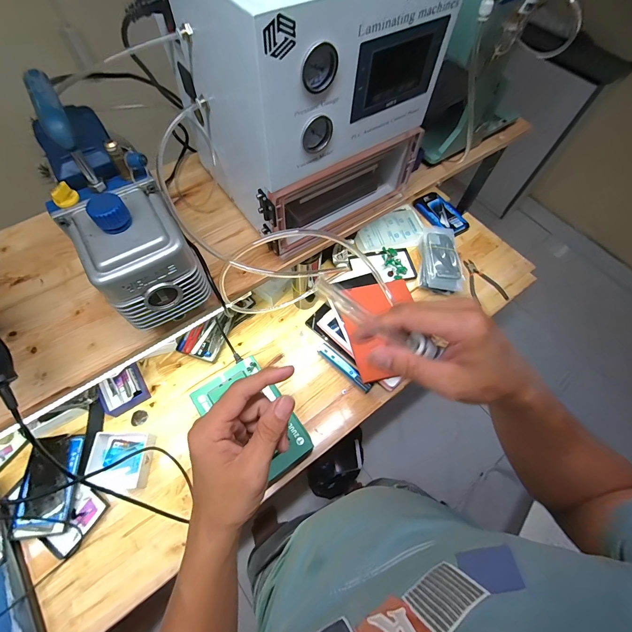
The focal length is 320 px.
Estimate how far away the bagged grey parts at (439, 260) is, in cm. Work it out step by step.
Edges: (441, 228), (441, 293)
Actual span ≈ 18.8 cm
Span in pixels = 293 − 228 = 65 px
Depth = focal length × actual span ÷ span in pixels = 320 × 18.8 ÷ 65 = 92.6 cm
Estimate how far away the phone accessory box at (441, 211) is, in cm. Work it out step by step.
Edges: (421, 196), (461, 233)
Actual span ≈ 17.4 cm
Span in pixels = √((461 − 421)² + (233 − 196)²) = 54 px
Depth = focal length × actual span ÷ span in pixels = 320 × 17.4 ÷ 54 = 103.1 cm
